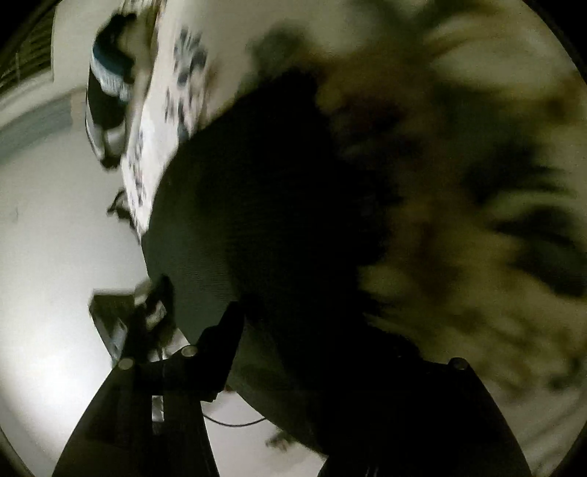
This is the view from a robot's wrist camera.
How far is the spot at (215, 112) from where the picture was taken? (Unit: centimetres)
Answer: 15.1 cm.
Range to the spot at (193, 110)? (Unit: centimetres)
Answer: 16.8 cm.
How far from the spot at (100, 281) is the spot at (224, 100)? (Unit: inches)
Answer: 74.6 in.
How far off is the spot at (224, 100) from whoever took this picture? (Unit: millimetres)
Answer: 140 mm.
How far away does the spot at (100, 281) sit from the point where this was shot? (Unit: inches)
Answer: 50.5 in.
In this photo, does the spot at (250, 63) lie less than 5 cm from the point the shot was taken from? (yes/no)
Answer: No.
